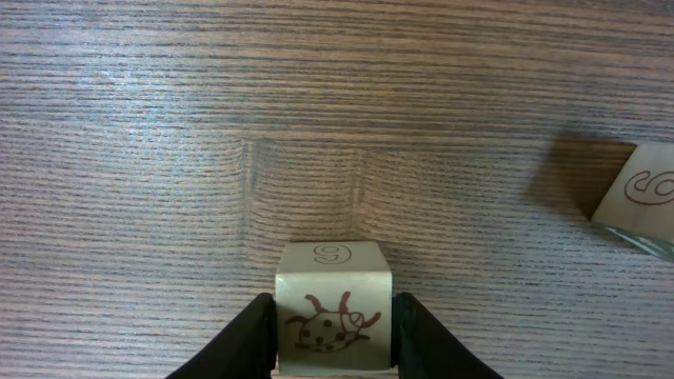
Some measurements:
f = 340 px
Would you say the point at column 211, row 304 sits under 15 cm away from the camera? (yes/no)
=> yes
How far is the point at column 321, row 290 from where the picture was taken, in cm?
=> about 8.6 cm
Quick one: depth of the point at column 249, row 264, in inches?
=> about 4.7 in
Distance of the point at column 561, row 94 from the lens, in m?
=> about 0.114 m
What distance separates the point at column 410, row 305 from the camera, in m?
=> about 0.083 m
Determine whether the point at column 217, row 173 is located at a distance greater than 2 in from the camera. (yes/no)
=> yes
